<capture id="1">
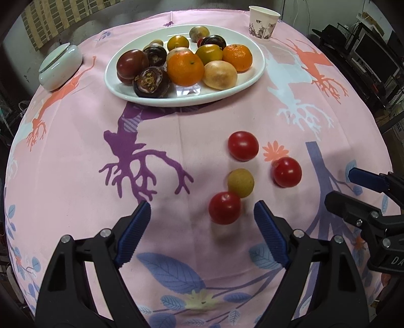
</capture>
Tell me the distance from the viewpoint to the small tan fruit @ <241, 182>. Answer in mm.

132 mm

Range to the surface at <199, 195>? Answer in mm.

147 mm

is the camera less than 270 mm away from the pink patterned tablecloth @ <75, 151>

yes

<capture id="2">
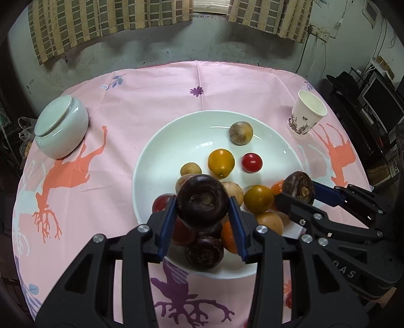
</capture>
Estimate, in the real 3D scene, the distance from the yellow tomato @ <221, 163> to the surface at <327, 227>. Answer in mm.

153 mm

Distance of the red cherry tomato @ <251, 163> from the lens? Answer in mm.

220 mm

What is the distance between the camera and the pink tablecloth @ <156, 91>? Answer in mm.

317 mm

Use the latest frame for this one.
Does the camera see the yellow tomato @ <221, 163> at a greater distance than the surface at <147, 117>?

no

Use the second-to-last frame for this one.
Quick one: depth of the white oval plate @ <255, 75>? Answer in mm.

167 mm

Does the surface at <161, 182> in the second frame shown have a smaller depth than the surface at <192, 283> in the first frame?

no

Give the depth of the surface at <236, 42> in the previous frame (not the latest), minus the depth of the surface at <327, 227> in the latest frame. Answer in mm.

159 mm

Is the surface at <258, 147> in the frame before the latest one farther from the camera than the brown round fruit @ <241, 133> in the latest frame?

no

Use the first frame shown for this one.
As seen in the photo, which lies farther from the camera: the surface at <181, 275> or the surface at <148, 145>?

the surface at <148, 145>

